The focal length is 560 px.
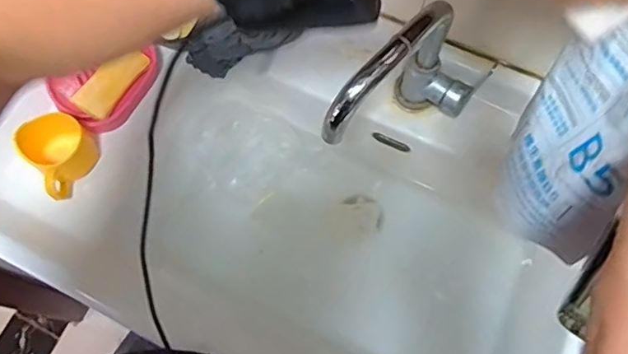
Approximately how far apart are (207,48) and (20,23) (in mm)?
573

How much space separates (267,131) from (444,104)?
273mm

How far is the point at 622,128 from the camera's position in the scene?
27.1 cm

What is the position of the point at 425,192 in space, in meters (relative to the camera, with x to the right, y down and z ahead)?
(0.173, 0.023, 0.885)

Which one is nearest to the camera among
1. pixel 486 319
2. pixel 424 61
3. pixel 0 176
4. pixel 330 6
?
pixel 330 6

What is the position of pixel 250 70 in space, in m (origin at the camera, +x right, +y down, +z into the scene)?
(-0.094, -0.157, 0.812)

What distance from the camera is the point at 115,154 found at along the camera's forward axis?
2.560ft

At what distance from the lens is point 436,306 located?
853mm

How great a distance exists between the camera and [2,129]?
66.3cm

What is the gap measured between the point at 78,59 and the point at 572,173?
252mm

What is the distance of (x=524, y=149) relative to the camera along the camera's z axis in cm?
33.5

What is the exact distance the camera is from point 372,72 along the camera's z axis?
50.6 centimetres

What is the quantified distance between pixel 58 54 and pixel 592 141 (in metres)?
0.260

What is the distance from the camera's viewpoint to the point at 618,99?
10.93 inches

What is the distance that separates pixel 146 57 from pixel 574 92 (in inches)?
23.60

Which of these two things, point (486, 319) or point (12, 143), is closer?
point (12, 143)

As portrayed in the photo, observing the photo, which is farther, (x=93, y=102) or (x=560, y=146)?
(x=93, y=102)

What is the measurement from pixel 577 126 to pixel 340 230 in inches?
22.25

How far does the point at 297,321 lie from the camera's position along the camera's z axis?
0.830 metres

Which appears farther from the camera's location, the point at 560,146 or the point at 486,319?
the point at 486,319

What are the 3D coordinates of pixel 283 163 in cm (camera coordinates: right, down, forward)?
(-4.7, -2.1, 84.0)

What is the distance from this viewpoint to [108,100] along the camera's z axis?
753mm

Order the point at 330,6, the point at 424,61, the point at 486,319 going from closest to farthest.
the point at 330,6, the point at 424,61, the point at 486,319
